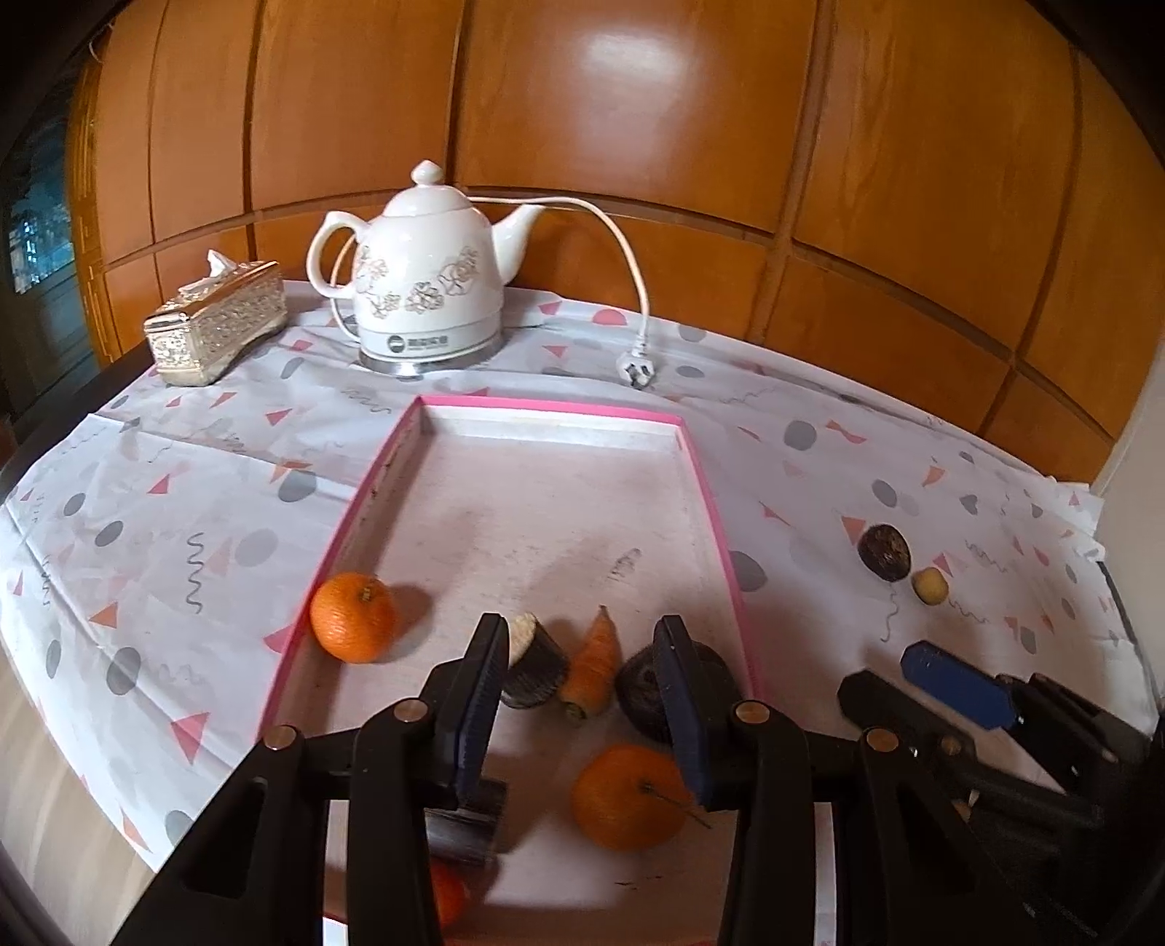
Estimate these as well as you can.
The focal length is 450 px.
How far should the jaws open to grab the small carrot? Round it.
2 cm
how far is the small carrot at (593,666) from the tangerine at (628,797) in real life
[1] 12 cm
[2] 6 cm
2
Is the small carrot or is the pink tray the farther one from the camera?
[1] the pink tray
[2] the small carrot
1
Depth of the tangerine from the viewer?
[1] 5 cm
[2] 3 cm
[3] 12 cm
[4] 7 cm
3
